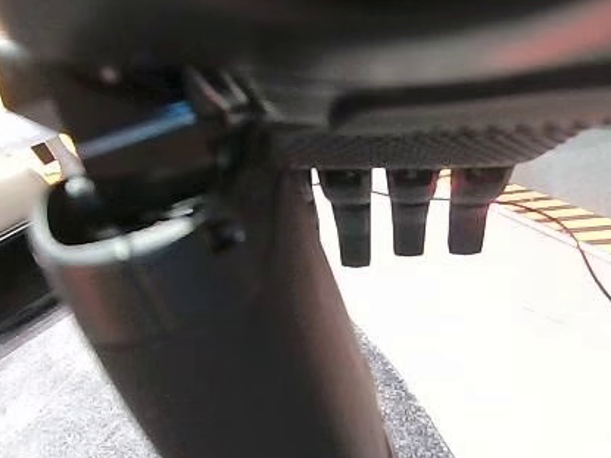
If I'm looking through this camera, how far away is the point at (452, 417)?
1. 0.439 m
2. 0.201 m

1

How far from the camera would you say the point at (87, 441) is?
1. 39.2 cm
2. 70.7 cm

2

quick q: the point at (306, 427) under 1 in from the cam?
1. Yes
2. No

2

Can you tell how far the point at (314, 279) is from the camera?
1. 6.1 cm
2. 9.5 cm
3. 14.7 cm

1

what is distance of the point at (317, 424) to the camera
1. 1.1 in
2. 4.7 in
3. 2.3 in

3

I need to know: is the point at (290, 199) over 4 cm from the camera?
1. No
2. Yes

2

